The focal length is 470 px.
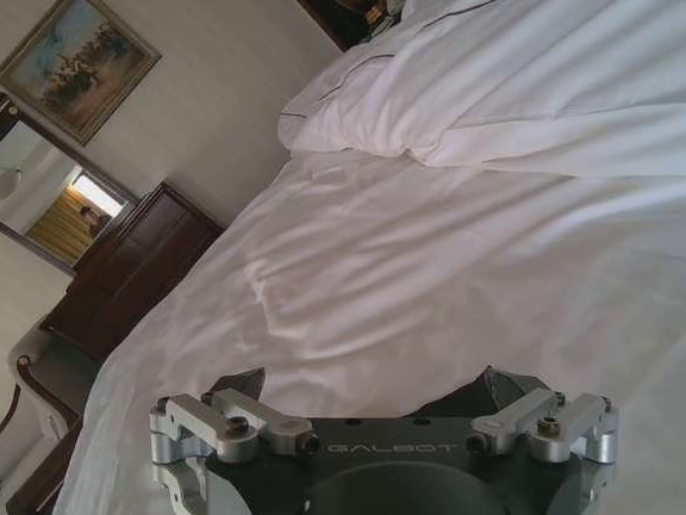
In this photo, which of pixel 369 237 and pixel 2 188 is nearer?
pixel 369 237

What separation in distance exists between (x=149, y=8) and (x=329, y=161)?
273.3 centimetres

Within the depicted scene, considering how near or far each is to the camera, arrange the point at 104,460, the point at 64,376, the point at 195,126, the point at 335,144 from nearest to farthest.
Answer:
the point at 104,460 < the point at 335,144 < the point at 64,376 < the point at 195,126

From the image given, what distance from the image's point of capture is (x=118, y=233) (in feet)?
9.524

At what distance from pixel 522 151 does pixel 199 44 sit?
3.311m

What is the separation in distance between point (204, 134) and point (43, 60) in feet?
3.403

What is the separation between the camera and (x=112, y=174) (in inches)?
127.32

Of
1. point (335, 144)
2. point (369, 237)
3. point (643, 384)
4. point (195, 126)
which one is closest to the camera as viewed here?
point (643, 384)

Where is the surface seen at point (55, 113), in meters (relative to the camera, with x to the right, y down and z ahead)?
(-1.857, -0.928, 3.062)

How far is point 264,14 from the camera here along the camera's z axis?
3329 millimetres

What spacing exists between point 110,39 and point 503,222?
340.8 cm

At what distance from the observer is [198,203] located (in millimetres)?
3435

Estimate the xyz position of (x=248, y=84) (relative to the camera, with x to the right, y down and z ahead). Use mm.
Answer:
(-676, -1242, 3387)

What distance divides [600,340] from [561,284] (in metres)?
0.060

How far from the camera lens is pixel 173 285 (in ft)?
10.023

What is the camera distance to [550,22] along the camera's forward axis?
42.8cm

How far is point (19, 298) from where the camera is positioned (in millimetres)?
3201

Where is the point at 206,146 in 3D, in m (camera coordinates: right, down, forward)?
(-0.974, -0.797, 3.383)

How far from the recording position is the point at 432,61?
0.611 meters

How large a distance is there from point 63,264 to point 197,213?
104.0 cm

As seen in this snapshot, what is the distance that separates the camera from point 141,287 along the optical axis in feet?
9.839

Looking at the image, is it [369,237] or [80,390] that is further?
[80,390]

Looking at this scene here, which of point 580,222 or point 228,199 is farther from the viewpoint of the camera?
point 228,199
